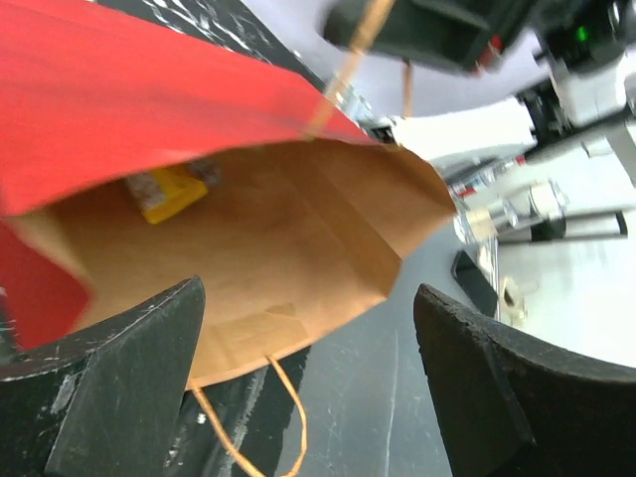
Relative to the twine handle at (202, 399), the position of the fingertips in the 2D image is higher.
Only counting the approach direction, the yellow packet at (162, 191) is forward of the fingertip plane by 0.185m.
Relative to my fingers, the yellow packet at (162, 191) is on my left.
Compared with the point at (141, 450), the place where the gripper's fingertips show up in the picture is higher.
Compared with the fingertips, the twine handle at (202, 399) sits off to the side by 0.094m left.
